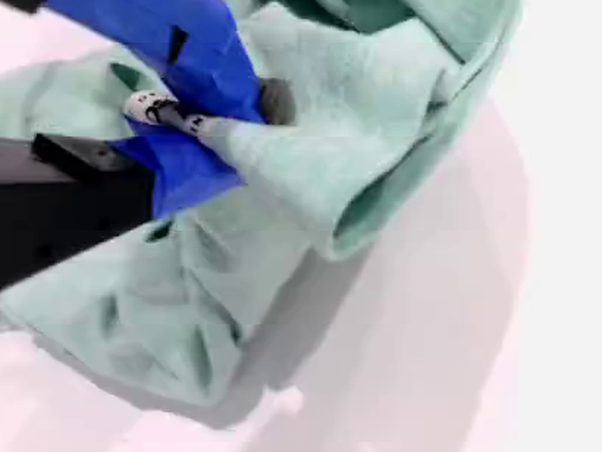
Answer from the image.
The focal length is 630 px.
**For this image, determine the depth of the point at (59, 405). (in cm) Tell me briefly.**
From where the picture was taken, the point at (59, 405) is about 18.7 cm away.

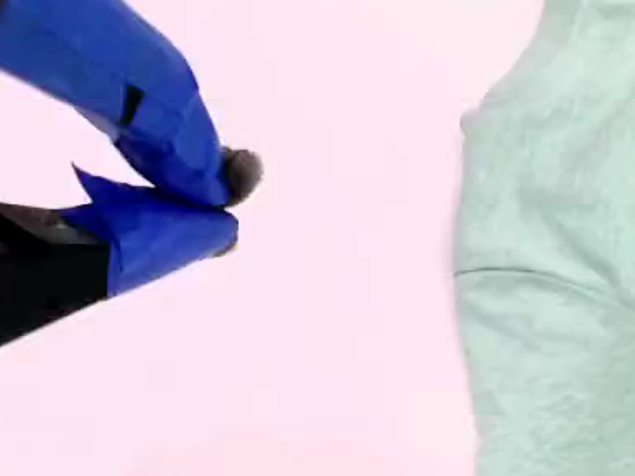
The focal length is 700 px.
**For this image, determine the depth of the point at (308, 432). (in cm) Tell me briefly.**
From where the picture was taken, the point at (308, 432) is about 20.1 cm away.

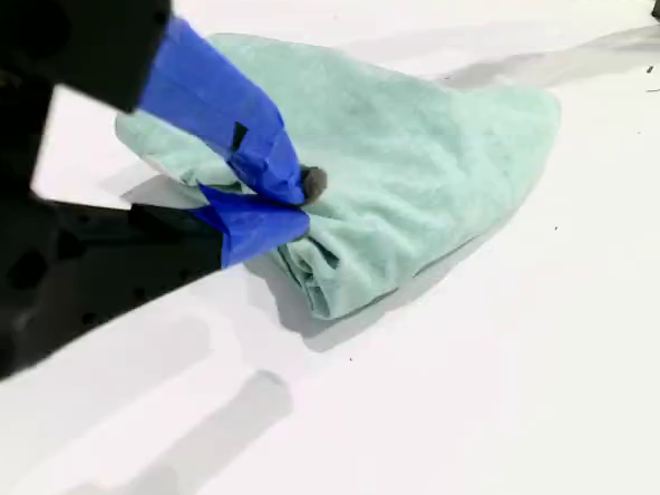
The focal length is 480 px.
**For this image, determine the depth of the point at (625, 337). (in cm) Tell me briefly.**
From where the picture was taken, the point at (625, 337) is about 14.6 cm away.

